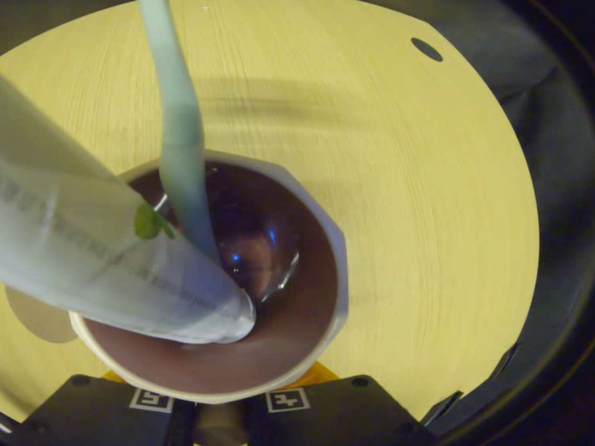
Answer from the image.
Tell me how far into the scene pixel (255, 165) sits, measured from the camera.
2.7 in

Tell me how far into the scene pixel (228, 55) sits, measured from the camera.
6.6 in

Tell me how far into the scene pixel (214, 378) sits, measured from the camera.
2.4 in

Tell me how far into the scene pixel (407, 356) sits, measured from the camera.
7.4 in

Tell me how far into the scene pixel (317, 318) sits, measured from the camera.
2.8 in

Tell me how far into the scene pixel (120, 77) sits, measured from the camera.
5.4 in

